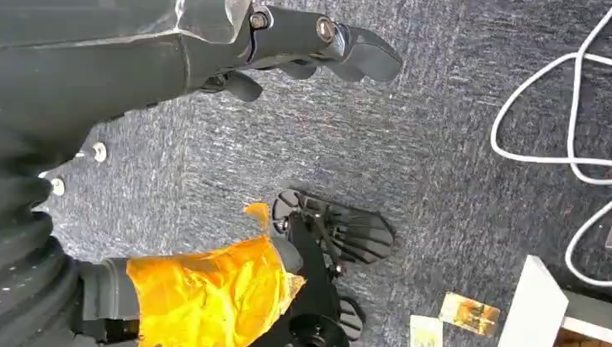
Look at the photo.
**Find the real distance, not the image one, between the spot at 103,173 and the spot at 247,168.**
437 millimetres

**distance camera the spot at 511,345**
563 millimetres

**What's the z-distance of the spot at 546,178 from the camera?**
550 millimetres

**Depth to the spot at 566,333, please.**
547 millimetres

